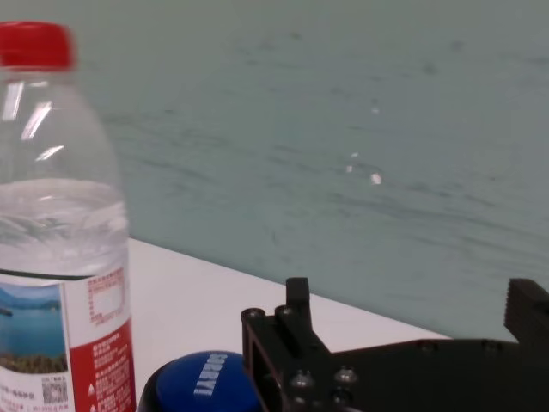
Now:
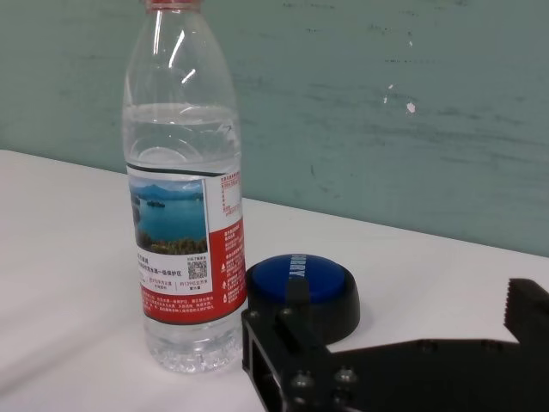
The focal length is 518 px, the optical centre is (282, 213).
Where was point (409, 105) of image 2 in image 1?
[374, 176]
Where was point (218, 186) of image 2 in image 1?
[84, 291]
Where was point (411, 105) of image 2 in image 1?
[376, 176]
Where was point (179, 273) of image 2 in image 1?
[31, 395]
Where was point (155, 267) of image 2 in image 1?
[6, 385]
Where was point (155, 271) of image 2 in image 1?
[6, 390]
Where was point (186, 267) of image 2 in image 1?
[40, 389]
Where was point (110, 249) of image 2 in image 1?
hidden
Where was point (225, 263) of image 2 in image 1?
[94, 384]
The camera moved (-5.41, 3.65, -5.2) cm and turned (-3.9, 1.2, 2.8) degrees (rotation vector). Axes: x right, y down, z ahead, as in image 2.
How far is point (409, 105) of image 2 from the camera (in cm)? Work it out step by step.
Same point in image 1: (374, 176)
Lens distortion: small
Corrected for the turn = (374, 176) rotated by (3.9, -1.2, -2.8) degrees = (361, 136)
Shift in x = 361 − 409 = -48 px
Pixels from centre = 361 − 282 = 79 px
Depth = (focal length × move right − pixels from centre × move ahead) / shift = (518 × (-5.41) − 79 × (-5.2)) / (-48) = (-2802.38 − (-410.8)) / (-48) = -2391.58 / (-48) = 49.8 cm
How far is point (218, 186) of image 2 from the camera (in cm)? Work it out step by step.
Same point in image 1: (84, 291)
Lens distortion: small
Corrected for the turn = (84, 291) rotated by (3.9, -1.2, -2.8) degrees = (76, 266)
Shift in x = 76 − 218 = -142 px
Pixels from centre = 76 − 282 = -206 px
Depth = (focal length × move right − pixels from centre × move ahead) / shift = (518 × (-5.41) − (-206) × (-5.2)) / (-142) = (-2802.38 − 1071.2) / (-142) = -3873.58 / (-142) = 27.3 cm
